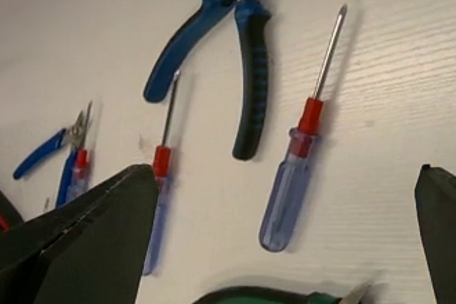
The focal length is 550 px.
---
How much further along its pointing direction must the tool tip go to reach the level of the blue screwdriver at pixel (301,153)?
0.116 m
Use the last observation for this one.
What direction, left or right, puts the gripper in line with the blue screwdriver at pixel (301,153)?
Right
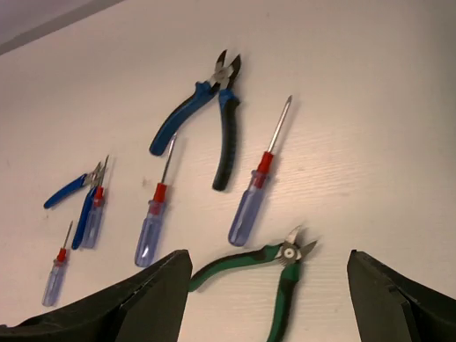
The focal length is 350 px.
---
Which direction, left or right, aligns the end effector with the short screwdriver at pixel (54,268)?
Left
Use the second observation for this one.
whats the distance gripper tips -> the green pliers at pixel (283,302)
0.200 m
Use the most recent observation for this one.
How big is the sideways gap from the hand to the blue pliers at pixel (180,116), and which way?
0.102 m to the left
